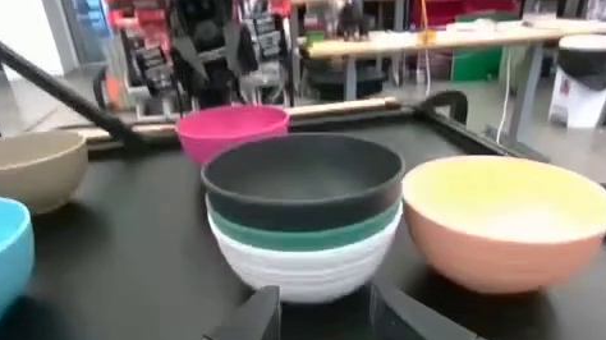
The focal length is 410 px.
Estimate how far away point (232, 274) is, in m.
0.383
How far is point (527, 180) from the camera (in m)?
0.362
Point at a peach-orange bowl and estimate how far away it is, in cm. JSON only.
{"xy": [510, 217], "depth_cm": 37.2}
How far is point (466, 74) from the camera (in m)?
4.263
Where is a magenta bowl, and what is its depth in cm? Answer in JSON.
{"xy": [201, 138], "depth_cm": 48.9}
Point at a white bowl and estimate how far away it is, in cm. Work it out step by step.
Position in the image: (315, 275)
Edge pixels: (229, 263), (385, 253)
Apparent span = √((385 - 229)² + (263 - 253)²) = 156 px
Actual span ≈ 11.1 cm
Depth = focal length × actual span / apparent span = 410 × 11.1 / 156 = 29.2 cm
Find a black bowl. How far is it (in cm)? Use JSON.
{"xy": [295, 183], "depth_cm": 38.3}
